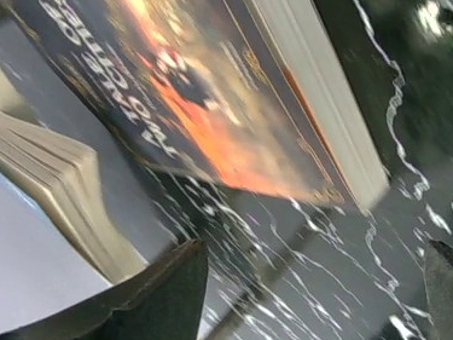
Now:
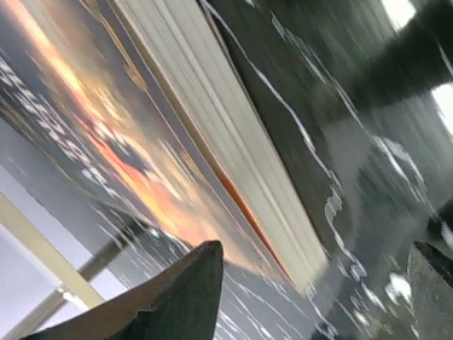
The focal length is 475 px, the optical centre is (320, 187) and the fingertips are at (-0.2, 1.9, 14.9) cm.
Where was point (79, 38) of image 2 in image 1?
out of view
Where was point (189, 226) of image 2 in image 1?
[246, 163]
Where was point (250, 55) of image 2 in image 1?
out of view
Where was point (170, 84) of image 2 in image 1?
out of view
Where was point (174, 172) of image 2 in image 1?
[235, 85]
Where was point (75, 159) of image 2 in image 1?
[136, 119]
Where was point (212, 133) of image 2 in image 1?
[275, 23]
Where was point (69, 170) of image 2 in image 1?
[130, 138]
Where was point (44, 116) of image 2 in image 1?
[108, 72]
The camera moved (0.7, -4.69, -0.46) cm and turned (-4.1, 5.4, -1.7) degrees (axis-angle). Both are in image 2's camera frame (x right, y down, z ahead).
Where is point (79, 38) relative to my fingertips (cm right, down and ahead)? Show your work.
In image 1: out of view, so can't triangulate
Estimated depth ≈ 14.5 cm
Right of the camera ≈ -7.5 cm
Down from the camera ≈ -4.6 cm
Offset = (right, down, depth) − fingertips = (-7.5, -4.6, 14.5) − (-0.2, 1.9, 14.9) = (-7.3, -6.5, -0.4) cm
If I closed now, would that point be between the fingertips? no
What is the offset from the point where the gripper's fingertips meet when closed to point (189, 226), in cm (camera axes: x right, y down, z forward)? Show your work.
In image 1: (246, 163)
Lens distortion: small
With the camera's turn undone = (246, 163) rotated by (4.1, -5.4, 1.7) degrees = (200, 125)
Shift in y = 125 − 226 = -101 px
Pixels from centre = 125 − 187 = -62 px
Depth = (focal length × move down − pixels from centre × move ahead) ÷ shift = (475 × (-4.69) − (-62) × (-0.46)) ÷ (-101) = (-2227.75 − 28.52) ÷ (-101) = -2256.27 ÷ (-101) = 22.3 cm
Right of the camera = (x − centre x) × depth ÷ focal length = (189 − 320) × 22.3 ÷ 475 = -6.2 cm
Down from the camera = (y − centre y) × depth ÷ focal length = (226 − 187) × 22.3 ÷ 475 = 1.8 cm
Offset = (right, down, depth) − fingertips = (-6.2, 1.8, 22.3) − (-0.2, 1.9, 14.9) = (-6.0, -0.1, 7.4) cm
If I closed now, would that point be between the fingertips? no
